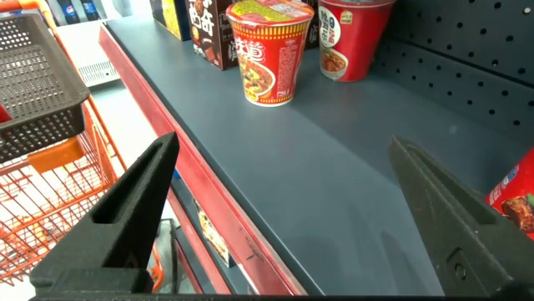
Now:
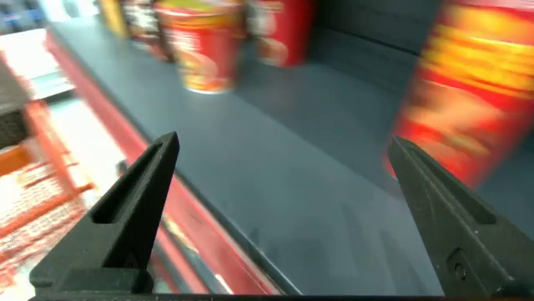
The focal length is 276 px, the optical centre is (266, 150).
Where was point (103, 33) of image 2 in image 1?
[157, 35]
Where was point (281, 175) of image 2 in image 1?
[347, 206]
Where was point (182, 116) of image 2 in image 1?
[237, 129]
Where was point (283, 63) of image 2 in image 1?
[343, 76]
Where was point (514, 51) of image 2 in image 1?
out of view
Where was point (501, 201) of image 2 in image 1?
out of view
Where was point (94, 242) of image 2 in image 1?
on the gripper
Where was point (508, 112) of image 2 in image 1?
out of view
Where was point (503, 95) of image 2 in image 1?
out of view
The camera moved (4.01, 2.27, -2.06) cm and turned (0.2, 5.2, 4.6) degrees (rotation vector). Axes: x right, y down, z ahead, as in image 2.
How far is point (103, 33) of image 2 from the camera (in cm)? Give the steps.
Same point in image 1: (157, 35)
Lens distortion: small
With the camera's turn undone = (157, 35) rotated by (-0.2, -5.2, -4.6) degrees = (118, 42)
Disparity in x = 118 - 103 = 15 px
Pixels from centre = 118 - 266 = -148 px
Depth = (focal length * move right - pixels from centre * move ahead) / disparity = (276 * 4.01 - (-148) * (-2.06)) / 15 = (1106.76 - 304.88) / 15 = 801.88 / 15 = 53.5 cm
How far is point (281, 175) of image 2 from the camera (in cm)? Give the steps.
Same point in image 1: (347, 206)
Lens distortion: small
With the camera's turn undone = (347, 206) rotated by (-0.2, -5.2, -4.6) degrees = (325, 200)
Disparity in x = 325 - 281 = 44 px
Pixels from centre = 325 - 266 = 59 px
Depth = (focal length * move right - pixels from centre * move ahead) / disparity = (276 * 4.01 - 59 * (-2.06)) / 44 = (1106.76 - (-121.54)) / 44 = 1228.3 / 44 = 27.9 cm
